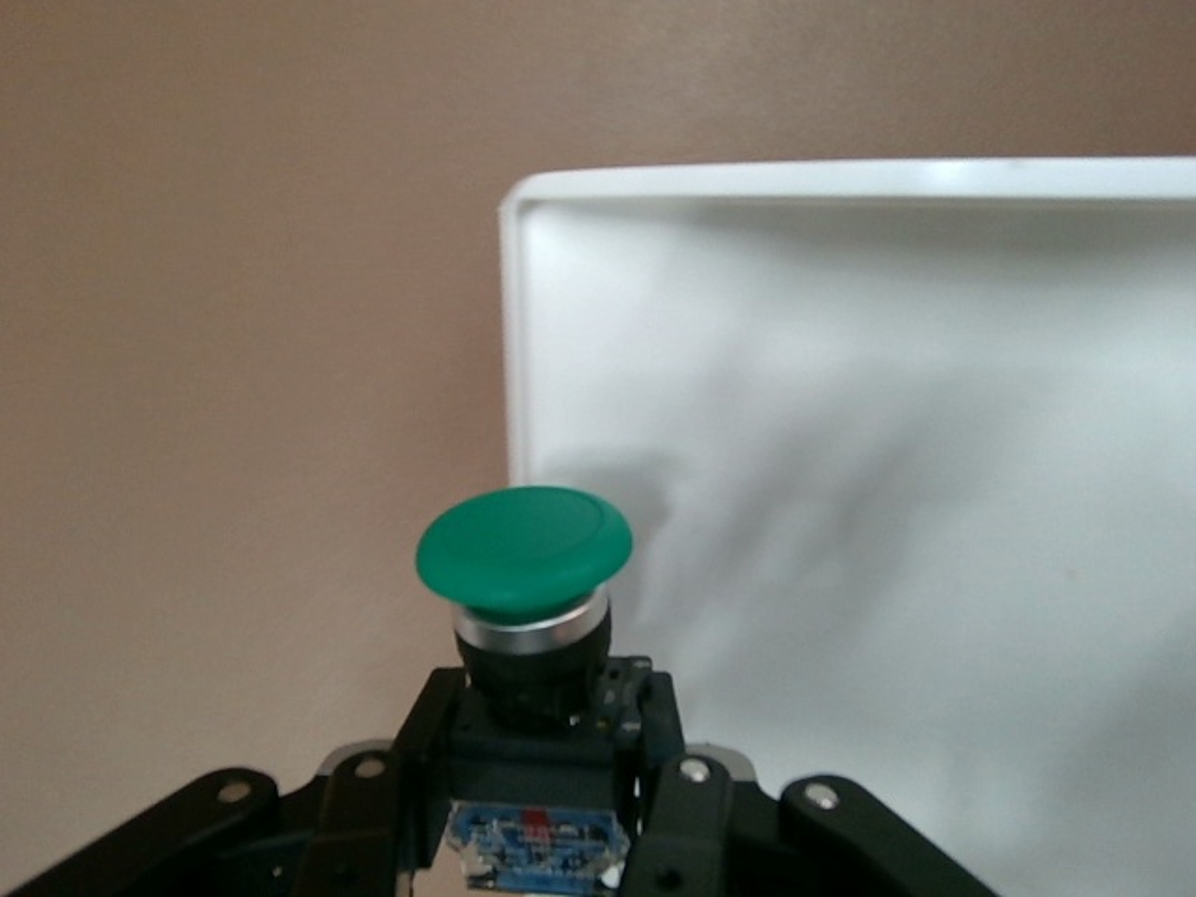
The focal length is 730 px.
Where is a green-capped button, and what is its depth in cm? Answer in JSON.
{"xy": [516, 552], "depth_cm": 12.7}
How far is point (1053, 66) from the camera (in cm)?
19.7
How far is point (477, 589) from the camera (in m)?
0.122
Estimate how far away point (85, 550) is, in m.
0.305
